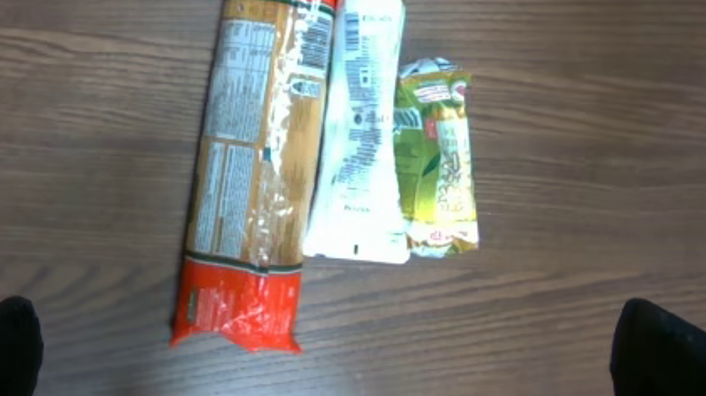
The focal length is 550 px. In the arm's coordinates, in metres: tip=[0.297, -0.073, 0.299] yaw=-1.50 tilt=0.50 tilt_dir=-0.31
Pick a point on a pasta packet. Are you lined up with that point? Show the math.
Pasta packet: pixel (258, 155)
Going straight down, the gripper lands at: (233, 192)
Offset right in the picture ≈ 0.015 m
Offset up in the picture ≈ 0.024 m
Picture right, in the arm's axes = (cos(yaw), sin(yaw)) = (cos(-1.50), sin(-1.50)) = (0.071, -0.997)
Picture up, in the arm's axes = (-sin(yaw), cos(yaw)) = (0.997, 0.071)
Move = offset right × picture right + offset up × picture up = 0.015 × (0.071, -0.997) + 0.024 × (0.997, 0.071) = (0.025, -0.013) m
Goal = tip + move = (0.297, -0.073) + (0.025, -0.013) = (0.322, -0.086) m
Distance to move = √(0.025² + (-0.013)²) = 0.028 m
Lined up (within 0.02 m)? 0.028 ≥ 0.02, so no
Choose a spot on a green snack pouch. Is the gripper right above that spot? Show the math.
Green snack pouch: pixel (434, 161)
Going straight down, the gripper lands at: (233, 192)
Offset right in the picture ≈ 0.135 m
Offset up in the picture ≈ 0.021 m
Picture right, in the arm's axes = (cos(yaw), sin(yaw)) = (cos(-1.50), sin(-1.50)) = (0.071, -0.997)
Picture up, in the arm's axes = (-sin(yaw), cos(yaw)) = (0.997, 0.071)
Move = offset right × picture right + offset up × picture up = 0.135 × (0.071, -0.997) + 0.021 × (0.997, 0.071) = (0.031, -0.133) m
Goal = tip + move = (0.297, -0.073) + (0.031, -0.133) = (0.328, -0.206) m
Distance to move = √(0.031² + (-0.133)²) = 0.137 m
Lined up (within 0.02 m)? 0.137 ≥ 0.02, so no
